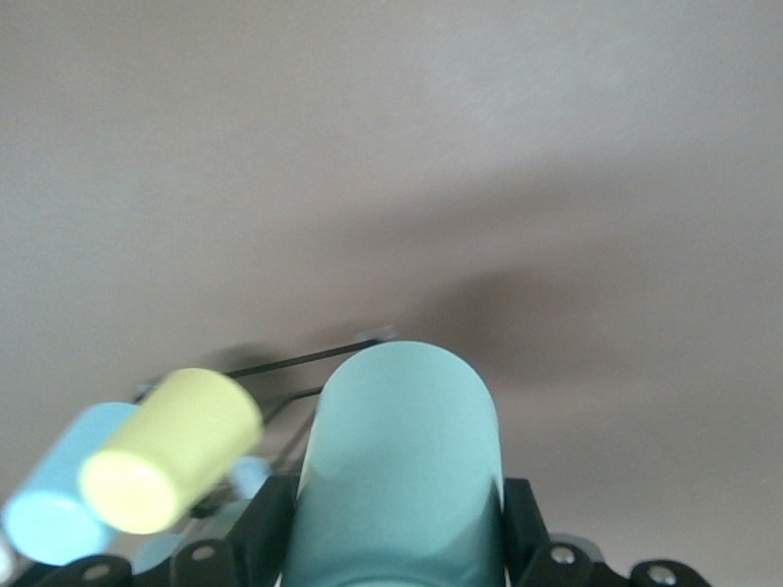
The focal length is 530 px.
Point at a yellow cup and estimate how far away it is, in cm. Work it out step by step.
Position in the image: (196, 424)
Edges: (132, 414), (207, 488)
Size in the image = sqrt((207 - 132)^2 + (488 - 414)^2) = 105 px
Real size: about 6.4 cm
Depth = focal length * real size / size in the image = 530 * 6.4 / 105 = 32.3 cm
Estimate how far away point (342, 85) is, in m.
0.353
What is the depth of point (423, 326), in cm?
40.3
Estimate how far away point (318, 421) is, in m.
0.188
